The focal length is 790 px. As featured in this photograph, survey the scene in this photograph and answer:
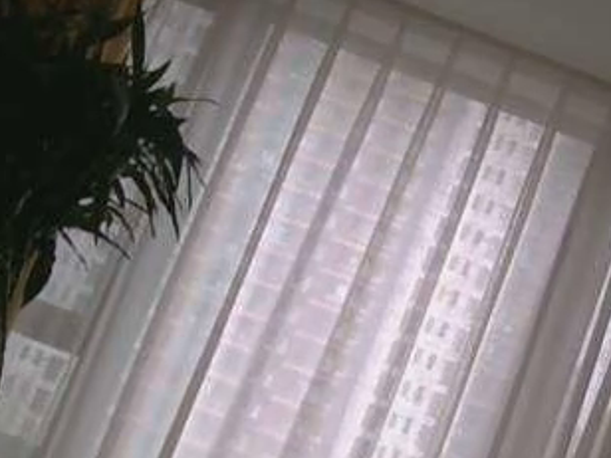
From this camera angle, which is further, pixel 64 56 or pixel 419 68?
pixel 419 68

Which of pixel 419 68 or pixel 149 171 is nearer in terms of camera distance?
pixel 149 171

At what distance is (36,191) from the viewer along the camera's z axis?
1818mm

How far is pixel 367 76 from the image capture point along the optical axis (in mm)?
2642

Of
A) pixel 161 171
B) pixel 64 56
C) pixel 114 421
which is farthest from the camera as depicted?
pixel 114 421

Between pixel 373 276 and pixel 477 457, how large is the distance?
0.66 m

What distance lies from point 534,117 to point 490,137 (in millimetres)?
163

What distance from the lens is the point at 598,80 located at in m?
2.58

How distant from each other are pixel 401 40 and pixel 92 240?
119.7cm

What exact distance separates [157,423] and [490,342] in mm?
1070

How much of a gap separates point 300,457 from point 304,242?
0.68m

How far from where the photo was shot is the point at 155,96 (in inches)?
78.81

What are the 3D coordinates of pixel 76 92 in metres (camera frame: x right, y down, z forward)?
(-0.474, -0.282, 1.756)

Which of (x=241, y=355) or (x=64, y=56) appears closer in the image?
(x=64, y=56)

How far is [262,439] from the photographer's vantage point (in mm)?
2395

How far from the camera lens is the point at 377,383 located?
240.9cm

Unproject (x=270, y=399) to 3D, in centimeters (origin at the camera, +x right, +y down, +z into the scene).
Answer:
(-10.6, 53.1, 242.2)

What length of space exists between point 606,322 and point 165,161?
1.43m

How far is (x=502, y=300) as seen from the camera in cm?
244.3

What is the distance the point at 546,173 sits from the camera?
2.53 metres

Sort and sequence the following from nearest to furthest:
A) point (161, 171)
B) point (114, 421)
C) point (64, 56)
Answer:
point (64, 56)
point (161, 171)
point (114, 421)

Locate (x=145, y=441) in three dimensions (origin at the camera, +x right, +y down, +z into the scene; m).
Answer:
(-0.488, 0.656, 2.426)

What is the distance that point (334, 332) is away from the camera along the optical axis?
2.46m
